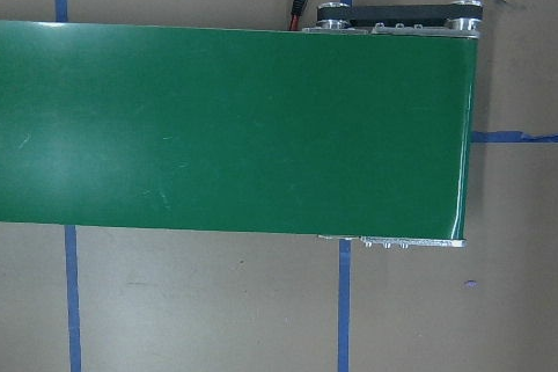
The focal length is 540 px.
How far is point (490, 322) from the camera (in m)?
0.49
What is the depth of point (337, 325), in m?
0.49
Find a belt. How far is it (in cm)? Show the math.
Pixel: (192, 125)
Endpoints: (197, 29), (197, 230)
Size in the image = 230 - 29 = 201 px
Actual size ~ 15.0 cm
Distance = focal length * actual size / size in the image = 540 * 15.0 / 201 = 40.3 cm
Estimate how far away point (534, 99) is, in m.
0.47
